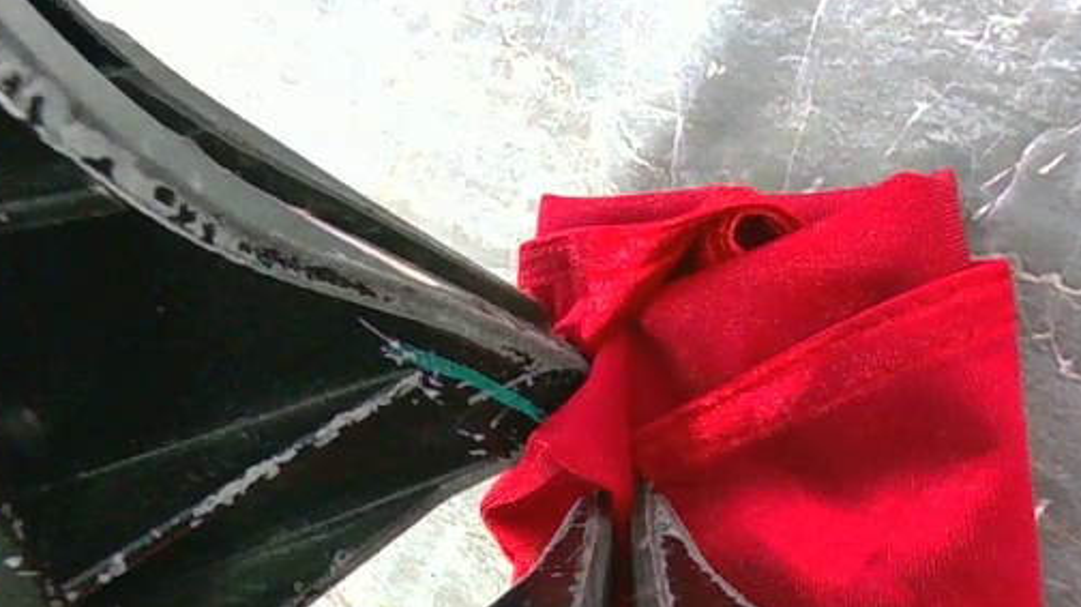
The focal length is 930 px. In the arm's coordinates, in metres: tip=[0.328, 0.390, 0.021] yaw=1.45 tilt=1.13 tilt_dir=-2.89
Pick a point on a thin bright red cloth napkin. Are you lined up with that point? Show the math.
Thin bright red cloth napkin: at (792, 320)
Where the gripper would land, going straight down: (622, 512)
Error right in the picture ~ 0.033 m
Error up in the picture ~ 0.027 m
Picture right, in the arm's axes = (cos(yaw), sin(yaw)) = (cos(1.45), sin(1.45)) = (0.121, 0.993)
Picture up, in the arm's axes = (-sin(yaw), cos(yaw)) = (-0.993, 0.121)
Move = error right * picture right + error up * picture up = 0.033 * (0.121, 0.993) + 0.027 * (-0.993, 0.121) = (-0.023, 0.036) m
New position = tip + move = (0.328, 0.390) + (-0.023, 0.036) = (0.305, 0.426) m
Length of the move = sqrt((-0.023)**2 + 0.036**2) = 0.043 m
Lined up (within 0.02 m)? 0.043 >= 0.02, so no
